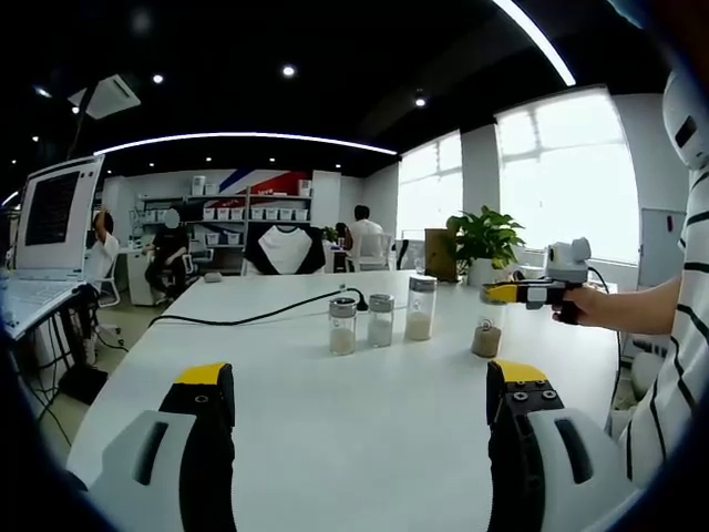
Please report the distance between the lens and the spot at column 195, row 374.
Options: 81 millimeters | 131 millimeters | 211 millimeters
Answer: 81 millimeters
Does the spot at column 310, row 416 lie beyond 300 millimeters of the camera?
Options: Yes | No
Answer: No
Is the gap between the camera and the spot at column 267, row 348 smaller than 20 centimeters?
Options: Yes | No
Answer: No
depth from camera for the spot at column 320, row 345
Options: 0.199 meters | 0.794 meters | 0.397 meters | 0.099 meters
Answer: 0.397 meters
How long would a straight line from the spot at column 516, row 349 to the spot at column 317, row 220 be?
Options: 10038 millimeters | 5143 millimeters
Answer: 5143 millimeters
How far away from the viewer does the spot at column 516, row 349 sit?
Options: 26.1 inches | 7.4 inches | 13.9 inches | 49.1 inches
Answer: 13.9 inches
